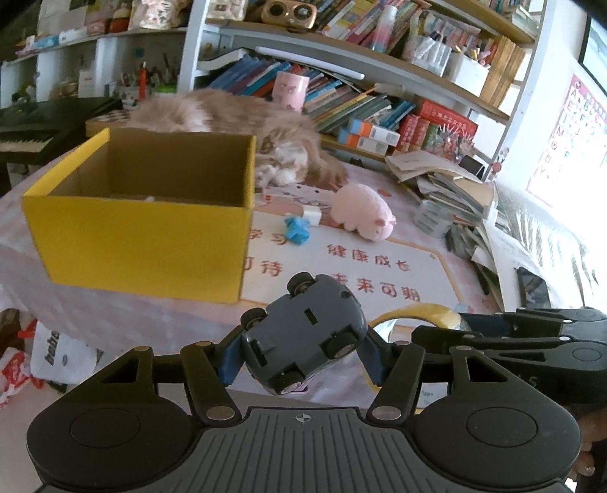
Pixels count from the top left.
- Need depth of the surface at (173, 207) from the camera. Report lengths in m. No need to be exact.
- Roughly 0.20 m
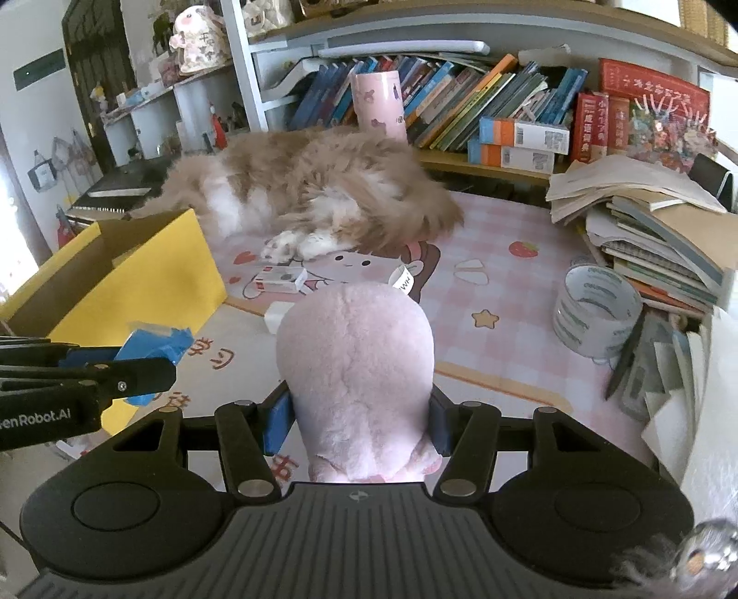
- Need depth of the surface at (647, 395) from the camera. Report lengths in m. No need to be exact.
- Roughly 0.19 m
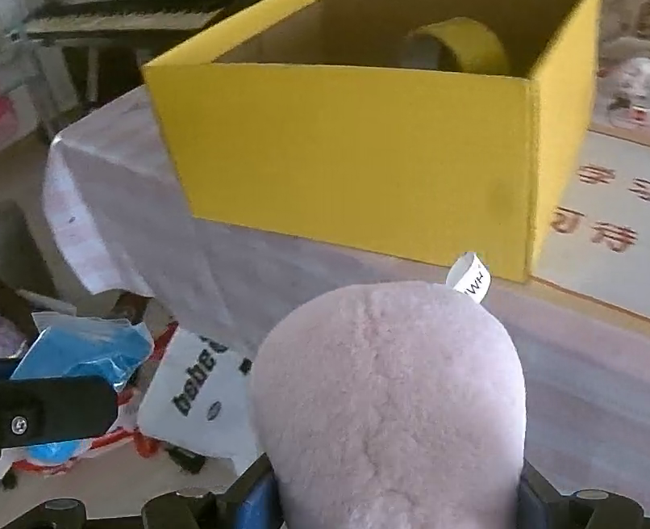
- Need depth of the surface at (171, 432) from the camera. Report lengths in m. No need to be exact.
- Roughly 1.06 m
